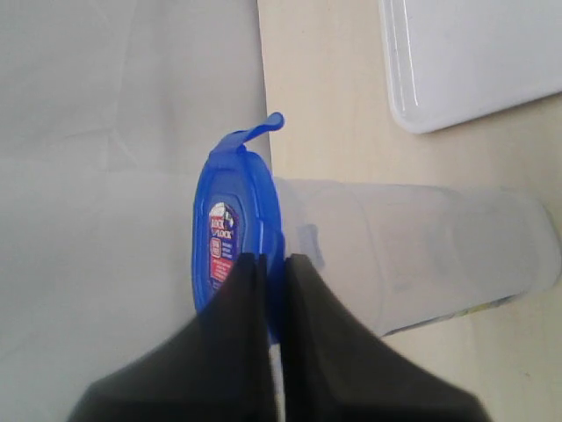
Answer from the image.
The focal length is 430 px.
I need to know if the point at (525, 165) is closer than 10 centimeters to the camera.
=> no
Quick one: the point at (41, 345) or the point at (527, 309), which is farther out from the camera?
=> Looks like the point at (41, 345).
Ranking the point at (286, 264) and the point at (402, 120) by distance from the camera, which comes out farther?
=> It's the point at (402, 120).
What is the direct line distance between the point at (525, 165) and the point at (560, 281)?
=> Approximately 6.6 centimeters.
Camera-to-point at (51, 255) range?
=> Maybe 41.3 centimeters.
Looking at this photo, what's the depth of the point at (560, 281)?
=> The point at (560, 281) sits about 23.7 centimeters away.
